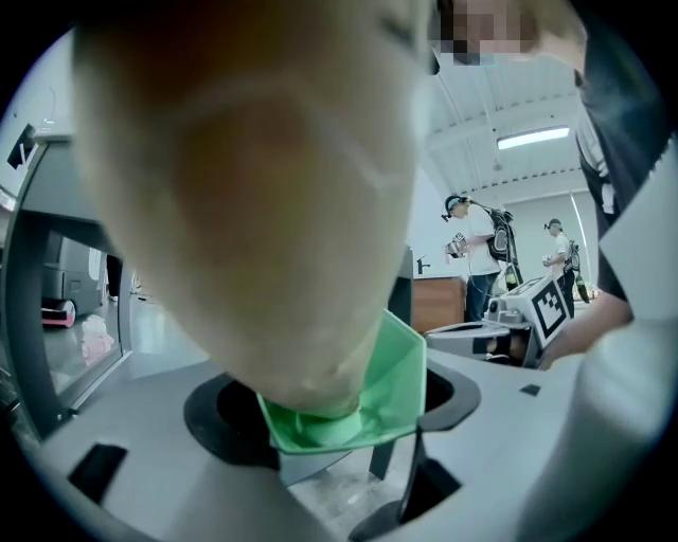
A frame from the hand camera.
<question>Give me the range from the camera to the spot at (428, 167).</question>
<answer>84 in</answer>
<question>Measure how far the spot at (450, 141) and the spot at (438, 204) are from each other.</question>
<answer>81 in</answer>
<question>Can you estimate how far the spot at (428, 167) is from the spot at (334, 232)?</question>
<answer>119 in</answer>
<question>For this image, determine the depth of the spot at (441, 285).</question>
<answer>35 in</answer>
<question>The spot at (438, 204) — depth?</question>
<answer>134 in</answer>
